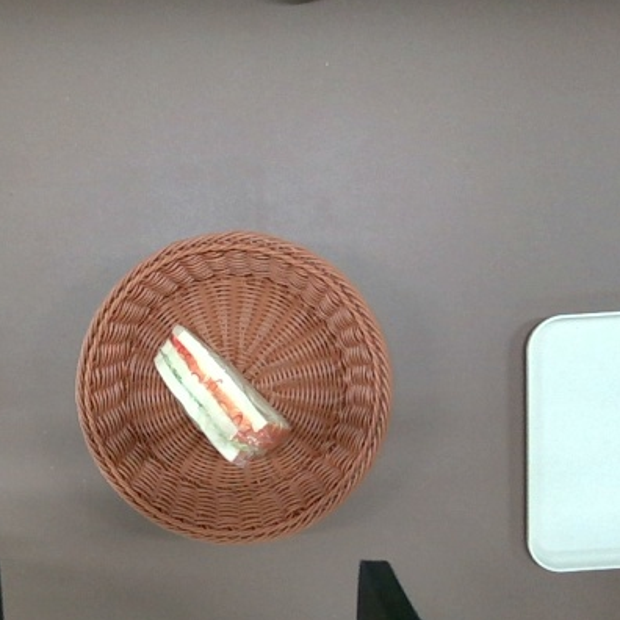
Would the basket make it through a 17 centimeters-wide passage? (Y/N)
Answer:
N
